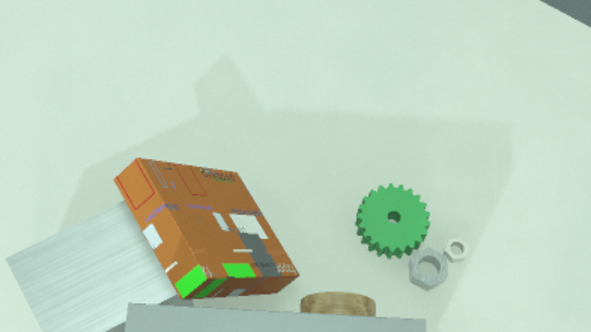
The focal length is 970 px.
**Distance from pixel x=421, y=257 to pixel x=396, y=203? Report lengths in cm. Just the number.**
4.4

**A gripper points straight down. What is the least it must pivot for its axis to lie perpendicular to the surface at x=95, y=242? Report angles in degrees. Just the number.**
0

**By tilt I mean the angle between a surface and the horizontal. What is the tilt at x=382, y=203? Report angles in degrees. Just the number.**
1

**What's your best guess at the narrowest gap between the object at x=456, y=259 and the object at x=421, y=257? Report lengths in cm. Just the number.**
0.5

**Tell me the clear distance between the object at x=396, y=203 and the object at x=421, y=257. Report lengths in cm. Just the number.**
0.4

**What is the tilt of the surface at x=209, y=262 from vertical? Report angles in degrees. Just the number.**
37

